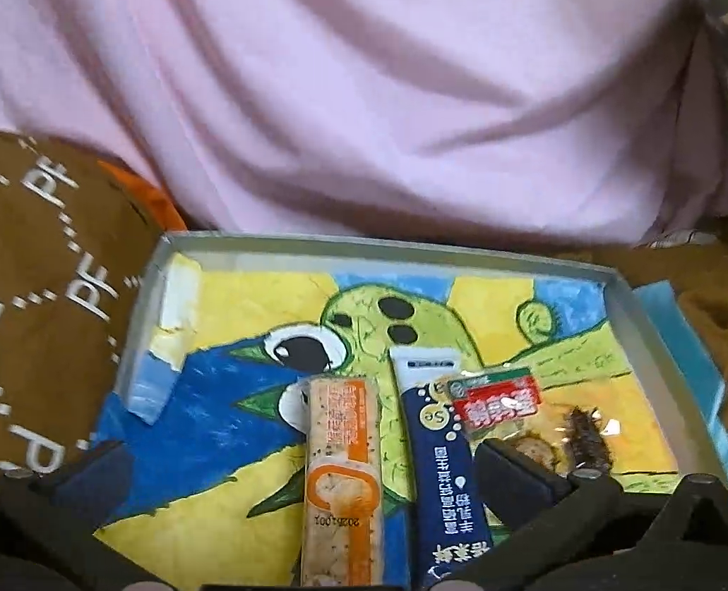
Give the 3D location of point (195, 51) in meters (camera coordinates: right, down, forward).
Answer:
(-0.121, -0.183, 0.350)

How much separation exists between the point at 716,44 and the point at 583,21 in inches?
5.47

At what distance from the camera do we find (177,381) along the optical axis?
0.945 ft

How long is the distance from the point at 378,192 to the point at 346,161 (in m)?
0.036

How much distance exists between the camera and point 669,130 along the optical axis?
0.502 metres

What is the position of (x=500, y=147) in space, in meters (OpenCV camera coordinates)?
(0.122, -0.130, 0.443)

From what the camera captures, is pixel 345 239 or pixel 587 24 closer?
pixel 345 239

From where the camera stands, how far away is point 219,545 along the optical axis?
0.223m

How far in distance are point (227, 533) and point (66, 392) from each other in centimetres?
10.2

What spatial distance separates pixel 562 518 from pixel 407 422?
0.212m

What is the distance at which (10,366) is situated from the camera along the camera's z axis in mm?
191

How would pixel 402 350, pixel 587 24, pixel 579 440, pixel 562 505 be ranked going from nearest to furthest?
pixel 562 505 → pixel 579 440 → pixel 402 350 → pixel 587 24

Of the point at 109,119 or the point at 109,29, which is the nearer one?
the point at 109,29

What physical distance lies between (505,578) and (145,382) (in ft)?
0.798

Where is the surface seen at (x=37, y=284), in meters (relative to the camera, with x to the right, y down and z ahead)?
(-0.155, -0.007, 0.219)

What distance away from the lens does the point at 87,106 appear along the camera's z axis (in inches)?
13.04

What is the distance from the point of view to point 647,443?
1.019 feet

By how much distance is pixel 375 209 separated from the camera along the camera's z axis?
412 mm

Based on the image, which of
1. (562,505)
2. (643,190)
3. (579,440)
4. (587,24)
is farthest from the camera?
(643,190)

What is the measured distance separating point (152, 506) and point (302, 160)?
26.3 cm

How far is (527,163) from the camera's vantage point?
1.477 feet

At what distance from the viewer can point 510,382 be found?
0.308m

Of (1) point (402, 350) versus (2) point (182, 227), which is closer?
(1) point (402, 350)
